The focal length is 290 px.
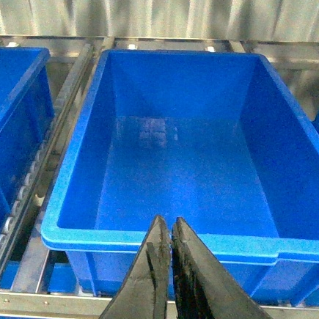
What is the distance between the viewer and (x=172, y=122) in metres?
0.753

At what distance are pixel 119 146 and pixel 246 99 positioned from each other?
0.322m

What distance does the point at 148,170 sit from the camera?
0.611 metres

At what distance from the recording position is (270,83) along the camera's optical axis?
0.589 meters

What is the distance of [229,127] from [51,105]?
43.6 cm

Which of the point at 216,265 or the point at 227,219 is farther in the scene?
the point at 227,219

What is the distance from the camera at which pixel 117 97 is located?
2.370 feet

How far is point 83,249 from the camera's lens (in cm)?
29.4

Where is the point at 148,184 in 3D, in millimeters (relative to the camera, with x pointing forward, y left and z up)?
(582, 23, -50)

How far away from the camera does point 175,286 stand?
87mm

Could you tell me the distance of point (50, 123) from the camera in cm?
64.5

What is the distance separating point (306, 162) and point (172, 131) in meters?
0.347

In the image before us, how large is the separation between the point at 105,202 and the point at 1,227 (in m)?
0.180

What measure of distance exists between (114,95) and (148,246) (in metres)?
0.672

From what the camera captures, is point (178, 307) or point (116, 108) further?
point (116, 108)

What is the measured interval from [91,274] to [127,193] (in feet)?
0.737

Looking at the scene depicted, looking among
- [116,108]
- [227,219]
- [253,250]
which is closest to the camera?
[253,250]

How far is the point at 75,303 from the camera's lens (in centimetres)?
39.0

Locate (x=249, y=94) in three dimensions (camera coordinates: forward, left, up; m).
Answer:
(0.700, -0.210, 0.153)

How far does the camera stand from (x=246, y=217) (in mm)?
529

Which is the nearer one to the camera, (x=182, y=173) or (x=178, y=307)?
(x=178, y=307)

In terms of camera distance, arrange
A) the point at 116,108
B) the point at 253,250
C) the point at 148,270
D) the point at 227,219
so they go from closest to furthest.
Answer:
the point at 148,270, the point at 253,250, the point at 227,219, the point at 116,108

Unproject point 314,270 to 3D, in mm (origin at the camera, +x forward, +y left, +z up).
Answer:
(340, -175, -126)
